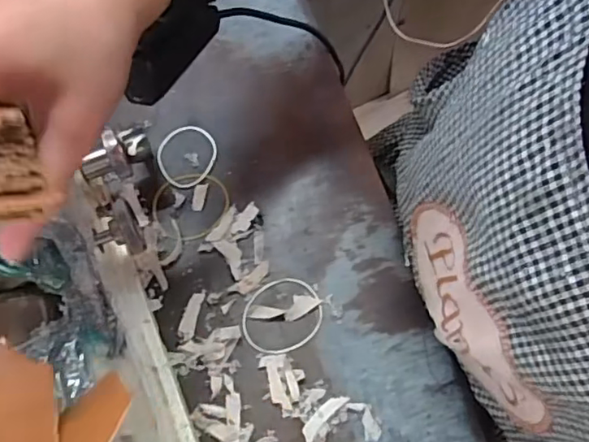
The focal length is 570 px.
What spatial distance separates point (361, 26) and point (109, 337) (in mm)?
916

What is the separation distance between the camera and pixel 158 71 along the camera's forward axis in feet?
1.00

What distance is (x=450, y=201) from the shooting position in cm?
28.5

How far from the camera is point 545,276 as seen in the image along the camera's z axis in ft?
0.71

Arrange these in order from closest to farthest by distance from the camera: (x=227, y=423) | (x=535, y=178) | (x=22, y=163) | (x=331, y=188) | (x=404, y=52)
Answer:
(x=22, y=163) < (x=535, y=178) < (x=227, y=423) < (x=331, y=188) < (x=404, y=52)

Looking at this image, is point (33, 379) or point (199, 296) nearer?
point (33, 379)

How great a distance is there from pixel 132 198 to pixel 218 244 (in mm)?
74

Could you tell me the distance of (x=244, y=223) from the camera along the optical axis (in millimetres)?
410

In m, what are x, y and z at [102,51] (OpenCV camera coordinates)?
(-0.075, -0.067, 0.225)

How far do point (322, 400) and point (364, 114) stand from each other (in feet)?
3.42

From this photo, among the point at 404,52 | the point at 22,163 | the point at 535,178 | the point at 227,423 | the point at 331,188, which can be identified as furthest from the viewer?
the point at 404,52

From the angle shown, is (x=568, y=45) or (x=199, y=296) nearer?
(x=568, y=45)

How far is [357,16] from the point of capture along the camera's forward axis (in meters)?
1.06

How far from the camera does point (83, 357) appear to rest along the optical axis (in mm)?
260

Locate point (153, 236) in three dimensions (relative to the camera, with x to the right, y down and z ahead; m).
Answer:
(-0.100, 0.011, 0.408)

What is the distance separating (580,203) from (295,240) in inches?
9.01

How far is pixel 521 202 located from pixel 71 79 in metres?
0.18

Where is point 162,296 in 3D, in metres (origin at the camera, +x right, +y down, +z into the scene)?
(-0.091, 0.052, 0.393)

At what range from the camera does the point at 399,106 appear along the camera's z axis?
1340 millimetres

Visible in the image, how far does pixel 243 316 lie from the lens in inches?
15.23

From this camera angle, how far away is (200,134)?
43.9 centimetres

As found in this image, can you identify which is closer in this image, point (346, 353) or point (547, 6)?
point (547, 6)

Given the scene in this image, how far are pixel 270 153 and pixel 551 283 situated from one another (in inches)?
10.28
